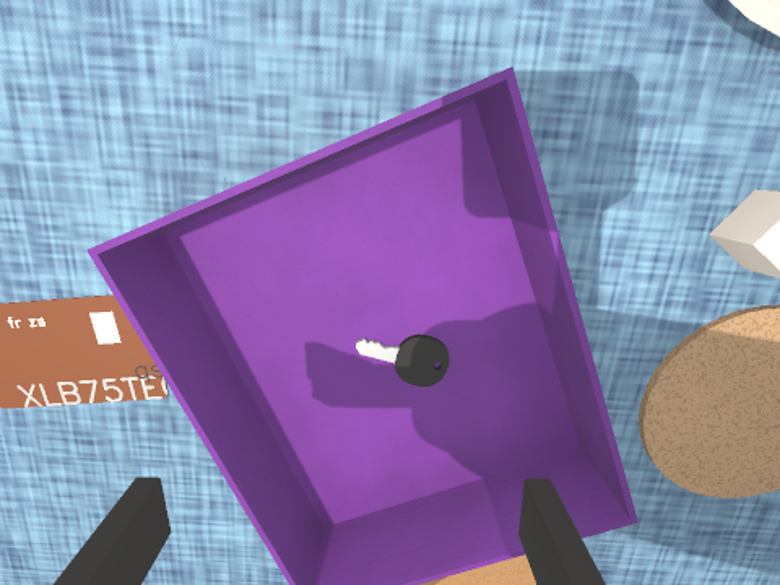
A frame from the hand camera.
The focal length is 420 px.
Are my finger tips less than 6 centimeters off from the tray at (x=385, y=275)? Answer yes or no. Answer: No.
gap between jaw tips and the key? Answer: 9.8 centimeters in a straight line.
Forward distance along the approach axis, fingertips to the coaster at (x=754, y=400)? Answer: Roughly 9.8 centimeters ahead of the tips.
